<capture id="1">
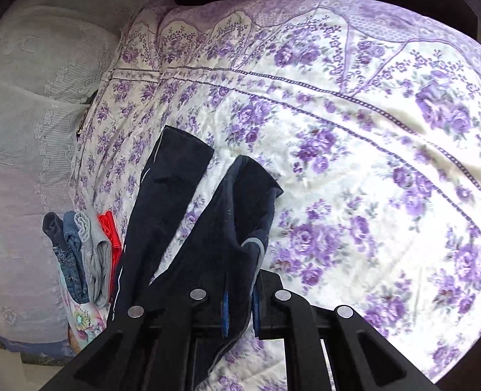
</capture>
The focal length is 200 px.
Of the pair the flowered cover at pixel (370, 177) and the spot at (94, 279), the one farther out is the spot at (94, 279).
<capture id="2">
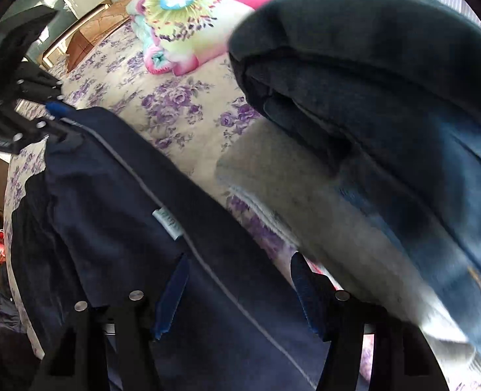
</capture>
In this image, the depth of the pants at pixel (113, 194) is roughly 0.15 m.
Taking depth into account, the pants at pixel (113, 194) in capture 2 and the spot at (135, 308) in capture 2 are 0.12 m apart.
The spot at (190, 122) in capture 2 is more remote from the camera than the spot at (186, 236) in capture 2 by 0.05 m.
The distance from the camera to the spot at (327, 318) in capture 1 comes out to 0.06 m.
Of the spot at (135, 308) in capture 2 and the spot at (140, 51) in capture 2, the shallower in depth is the spot at (135, 308) in capture 2.
